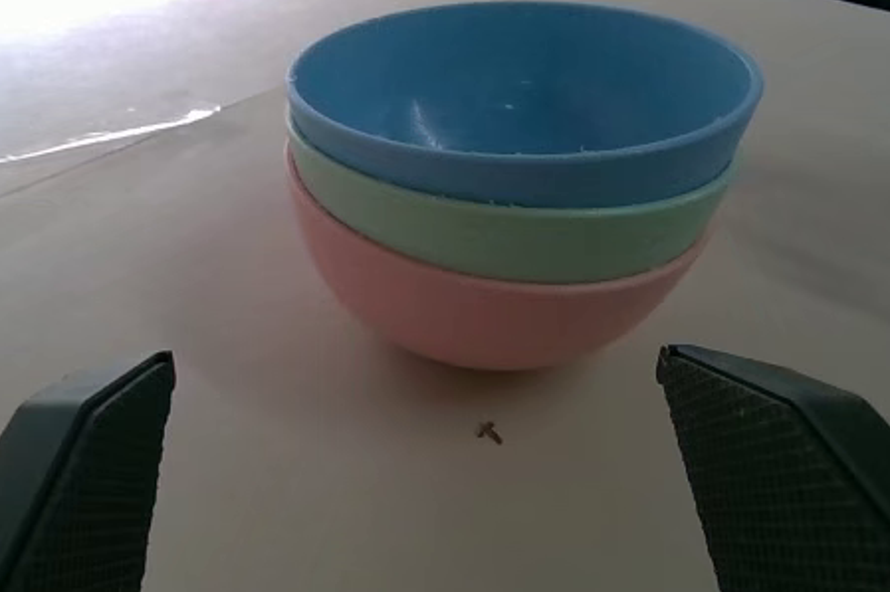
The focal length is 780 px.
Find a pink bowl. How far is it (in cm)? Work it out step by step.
Position in the image: (450, 317)
Edges: (311, 248), (649, 312)
Span in the image = √((649 − 311)² + (312 − 248)²) = 344 px
Actual span ≈ 9.6 cm
Distance from the camera = focal length × actual span ÷ span in the image = 780 × 9.6 ÷ 344 = 21.8 cm
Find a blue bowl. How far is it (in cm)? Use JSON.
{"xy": [498, 103], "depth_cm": 28.6}
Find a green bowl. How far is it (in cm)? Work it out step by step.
Position in the image: (534, 244)
Edges: (316, 196), (703, 229)
Span in the image = √((703 − 316)² + (229 − 196)²) = 388 px
Actual span ≈ 10.0 cm
Distance from the camera = focal length × actual span ÷ span in the image = 780 × 10.0 ÷ 388 = 20.1 cm
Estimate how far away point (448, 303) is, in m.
0.201
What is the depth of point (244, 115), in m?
0.393
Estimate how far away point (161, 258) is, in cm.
28.9
